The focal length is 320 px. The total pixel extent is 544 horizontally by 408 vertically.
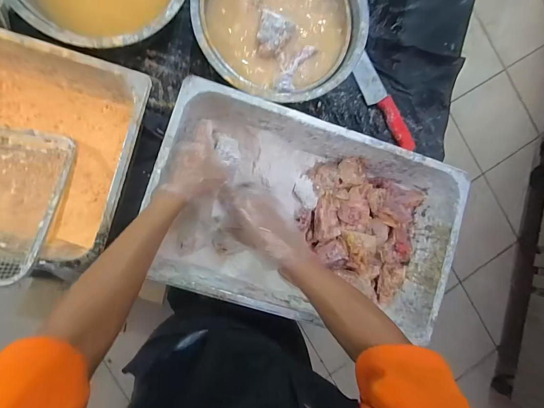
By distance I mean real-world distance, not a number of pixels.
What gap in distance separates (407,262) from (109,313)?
0.545m

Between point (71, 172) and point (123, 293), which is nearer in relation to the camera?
point (123, 293)

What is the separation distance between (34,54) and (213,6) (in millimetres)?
309

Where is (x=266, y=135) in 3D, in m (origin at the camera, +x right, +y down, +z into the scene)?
(-0.011, -0.133, 0.629)

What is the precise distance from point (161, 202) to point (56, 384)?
0.736ft

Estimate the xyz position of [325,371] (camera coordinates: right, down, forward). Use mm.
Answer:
(119, 376, 731)

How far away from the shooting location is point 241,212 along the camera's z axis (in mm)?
510

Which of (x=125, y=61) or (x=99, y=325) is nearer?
(x=99, y=325)

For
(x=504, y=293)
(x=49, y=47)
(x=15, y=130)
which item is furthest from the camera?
(x=504, y=293)

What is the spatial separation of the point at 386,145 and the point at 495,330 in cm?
163.5

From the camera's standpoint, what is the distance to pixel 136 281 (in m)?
0.415

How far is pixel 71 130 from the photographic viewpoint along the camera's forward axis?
1.973 feet

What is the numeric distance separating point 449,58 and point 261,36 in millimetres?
450

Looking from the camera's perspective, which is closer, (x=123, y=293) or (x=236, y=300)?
(x=123, y=293)

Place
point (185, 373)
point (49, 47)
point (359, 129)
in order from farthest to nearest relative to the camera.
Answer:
point (359, 129)
point (49, 47)
point (185, 373)

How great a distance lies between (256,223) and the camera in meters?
0.491

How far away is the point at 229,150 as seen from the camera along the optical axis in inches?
21.59

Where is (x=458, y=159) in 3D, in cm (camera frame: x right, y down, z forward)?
(90.6, -21.8, 161.3)

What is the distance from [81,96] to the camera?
60.4 centimetres

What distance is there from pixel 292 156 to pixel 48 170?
46.1 centimetres

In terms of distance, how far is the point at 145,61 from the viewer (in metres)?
0.635

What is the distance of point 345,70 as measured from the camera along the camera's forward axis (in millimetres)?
606

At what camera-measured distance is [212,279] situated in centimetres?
54.2
